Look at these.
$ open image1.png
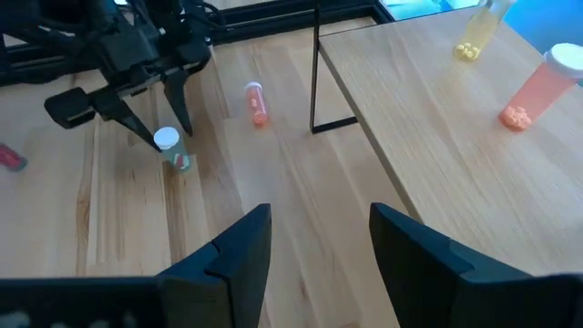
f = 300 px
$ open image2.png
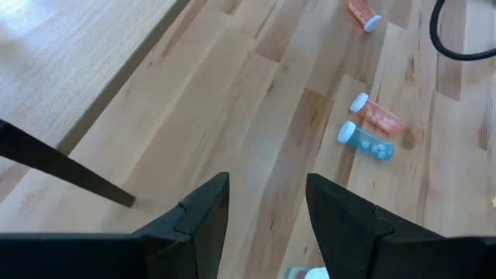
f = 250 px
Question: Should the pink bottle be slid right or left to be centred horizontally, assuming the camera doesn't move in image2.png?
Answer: Left

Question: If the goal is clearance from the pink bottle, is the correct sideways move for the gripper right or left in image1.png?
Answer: Left

